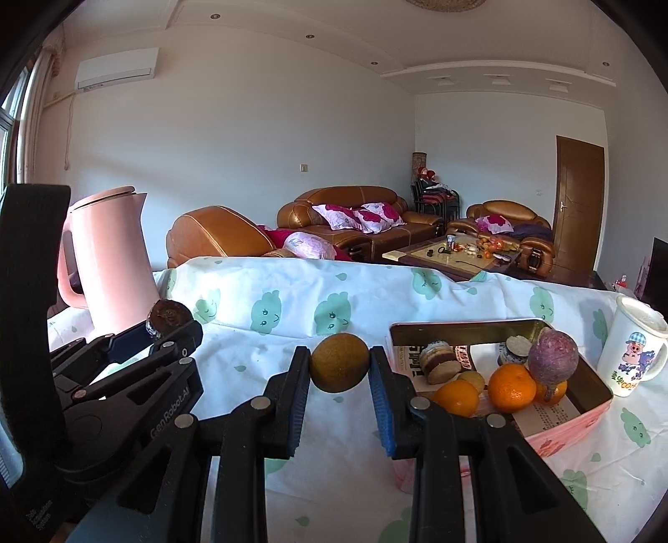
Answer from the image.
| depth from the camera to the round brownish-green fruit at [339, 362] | 0.108 m |
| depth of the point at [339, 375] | 0.106 m |
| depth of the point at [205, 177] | 1.983 m |
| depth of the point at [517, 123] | 2.677 m |
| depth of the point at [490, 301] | 0.276 m |
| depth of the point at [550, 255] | 2.296 m |
